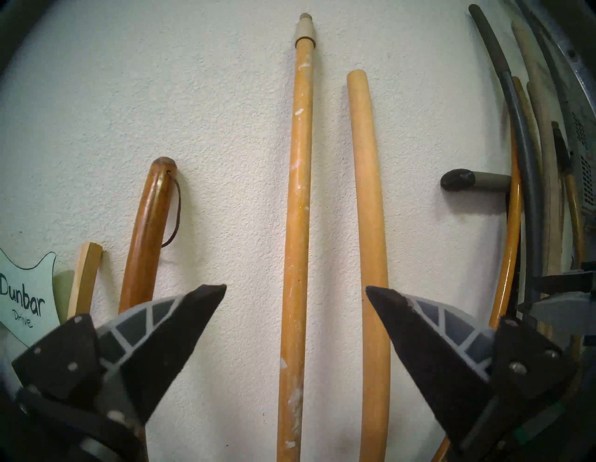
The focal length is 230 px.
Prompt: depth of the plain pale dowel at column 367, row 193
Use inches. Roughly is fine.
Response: Approximately 10 inches.

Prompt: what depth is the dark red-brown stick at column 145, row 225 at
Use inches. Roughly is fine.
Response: Approximately 9 inches.

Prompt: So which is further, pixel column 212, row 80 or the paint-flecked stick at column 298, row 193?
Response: Pixel column 212, row 80.

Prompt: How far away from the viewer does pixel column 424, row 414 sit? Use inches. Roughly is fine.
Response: Approximately 16 inches.

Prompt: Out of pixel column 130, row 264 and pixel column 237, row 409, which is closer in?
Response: Pixel column 130, row 264.

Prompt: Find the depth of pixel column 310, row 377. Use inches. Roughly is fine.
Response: Approximately 13 inches.

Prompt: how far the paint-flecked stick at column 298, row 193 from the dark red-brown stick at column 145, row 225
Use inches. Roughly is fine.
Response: Approximately 6 inches.

